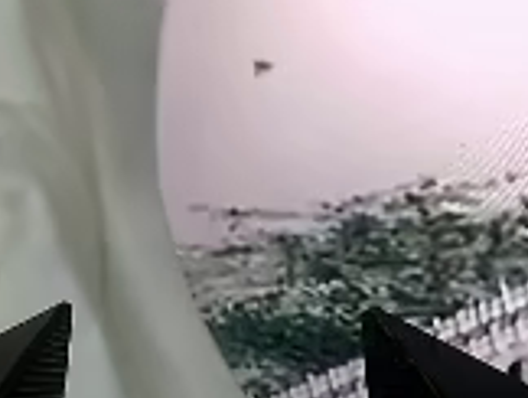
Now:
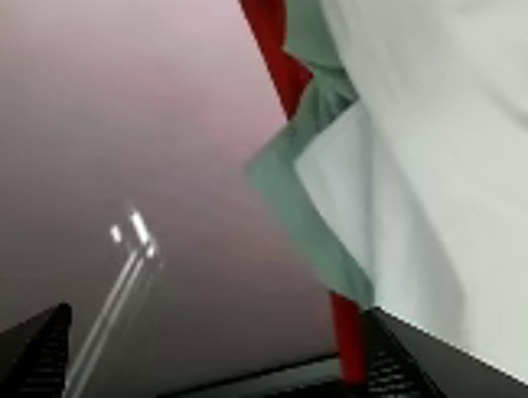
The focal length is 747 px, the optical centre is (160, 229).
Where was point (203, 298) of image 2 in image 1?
out of view
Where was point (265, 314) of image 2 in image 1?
out of view
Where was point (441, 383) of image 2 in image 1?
on the gripper
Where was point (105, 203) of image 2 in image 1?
out of view
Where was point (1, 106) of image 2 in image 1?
out of view
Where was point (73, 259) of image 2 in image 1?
out of view
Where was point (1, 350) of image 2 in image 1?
on the gripper
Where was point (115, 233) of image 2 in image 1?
out of view
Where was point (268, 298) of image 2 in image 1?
out of view
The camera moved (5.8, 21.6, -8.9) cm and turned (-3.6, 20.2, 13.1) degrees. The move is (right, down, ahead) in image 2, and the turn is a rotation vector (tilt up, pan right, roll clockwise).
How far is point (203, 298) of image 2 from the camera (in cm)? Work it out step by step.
In image 1: out of view, so can't triangulate
Estimated depth ≈ 38.8 cm
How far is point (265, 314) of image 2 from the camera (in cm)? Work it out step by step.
In image 1: out of view, so can't triangulate
Estimated depth ≈ 38.9 cm
